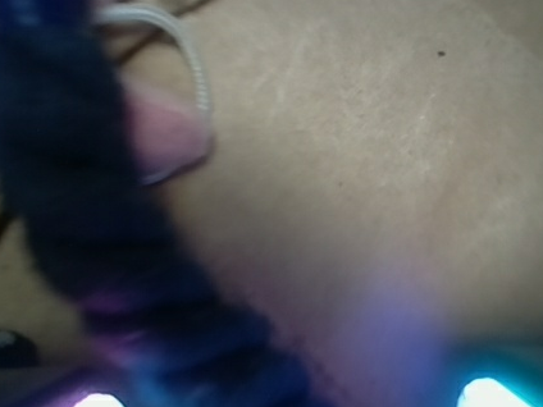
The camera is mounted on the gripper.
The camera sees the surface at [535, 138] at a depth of 7.6 cm.
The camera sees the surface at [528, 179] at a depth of 7.6 cm.
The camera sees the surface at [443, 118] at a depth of 7.7 cm.
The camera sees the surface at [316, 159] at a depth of 7.5 cm.
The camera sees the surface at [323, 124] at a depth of 7.5 cm.
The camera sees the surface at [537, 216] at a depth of 7.5 cm.
